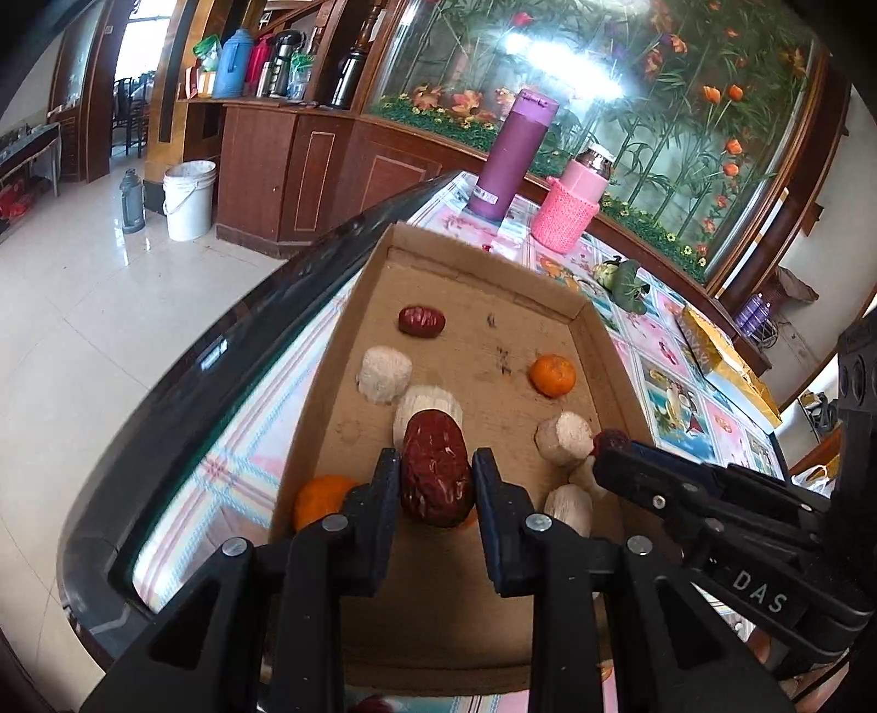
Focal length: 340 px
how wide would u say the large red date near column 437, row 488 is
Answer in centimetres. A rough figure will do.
Maybe 2 cm.
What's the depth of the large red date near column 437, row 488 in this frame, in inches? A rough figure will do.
The camera is 4 in from the large red date near column 437, row 488.
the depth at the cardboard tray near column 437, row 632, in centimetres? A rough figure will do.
That's 11 cm.
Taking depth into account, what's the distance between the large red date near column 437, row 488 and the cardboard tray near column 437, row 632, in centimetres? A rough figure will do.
Looks like 8 cm.
